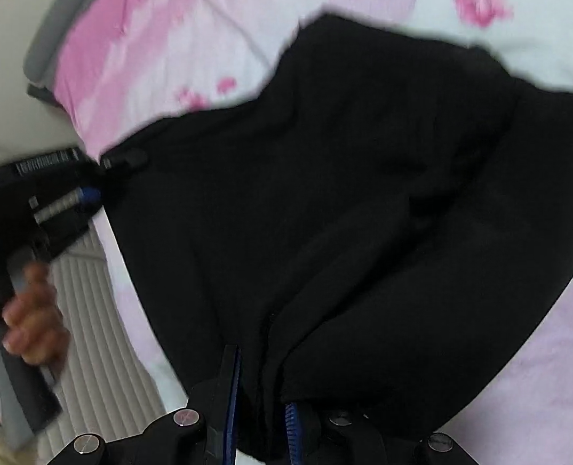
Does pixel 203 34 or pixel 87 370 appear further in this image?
pixel 87 370

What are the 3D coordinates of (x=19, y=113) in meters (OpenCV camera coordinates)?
(-1.525, -0.756, 1.369)

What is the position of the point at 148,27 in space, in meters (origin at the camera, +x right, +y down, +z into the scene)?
(-0.348, -0.559, 0.698)

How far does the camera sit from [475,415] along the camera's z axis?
20.3cm

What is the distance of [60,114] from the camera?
5.035ft

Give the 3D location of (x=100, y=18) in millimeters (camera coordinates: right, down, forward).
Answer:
(-649, -814, 880)

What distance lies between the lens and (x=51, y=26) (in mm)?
1080

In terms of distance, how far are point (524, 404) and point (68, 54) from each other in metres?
1.519

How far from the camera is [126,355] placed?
3.185 ft

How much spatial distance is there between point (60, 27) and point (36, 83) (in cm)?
31.7

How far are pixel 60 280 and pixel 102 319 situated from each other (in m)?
0.235

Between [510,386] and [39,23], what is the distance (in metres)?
2.182

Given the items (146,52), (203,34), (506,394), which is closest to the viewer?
(506,394)

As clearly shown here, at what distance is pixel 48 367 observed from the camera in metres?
0.134

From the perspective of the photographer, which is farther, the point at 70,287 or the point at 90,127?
the point at 70,287

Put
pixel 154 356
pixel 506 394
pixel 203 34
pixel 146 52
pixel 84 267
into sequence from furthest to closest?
pixel 84 267 > pixel 146 52 > pixel 203 34 > pixel 154 356 > pixel 506 394

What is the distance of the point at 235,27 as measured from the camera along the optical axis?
1.460 ft

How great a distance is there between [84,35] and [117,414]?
1.324 m

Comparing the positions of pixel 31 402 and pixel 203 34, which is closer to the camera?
pixel 31 402

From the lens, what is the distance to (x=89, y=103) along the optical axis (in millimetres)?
847

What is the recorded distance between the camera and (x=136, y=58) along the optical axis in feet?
2.240

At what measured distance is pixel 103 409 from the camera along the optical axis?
74.7 cm

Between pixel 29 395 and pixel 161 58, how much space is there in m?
0.662
